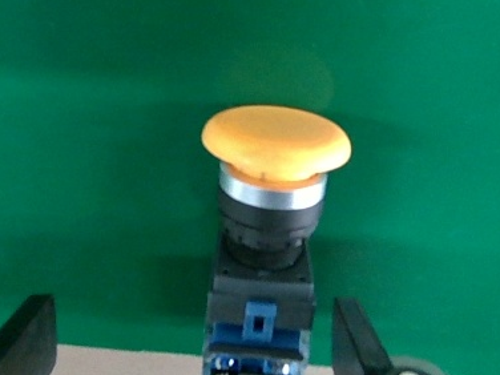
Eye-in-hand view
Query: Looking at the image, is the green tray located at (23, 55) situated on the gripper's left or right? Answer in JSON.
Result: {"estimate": "left"}
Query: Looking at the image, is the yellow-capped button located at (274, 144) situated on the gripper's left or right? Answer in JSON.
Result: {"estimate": "right"}
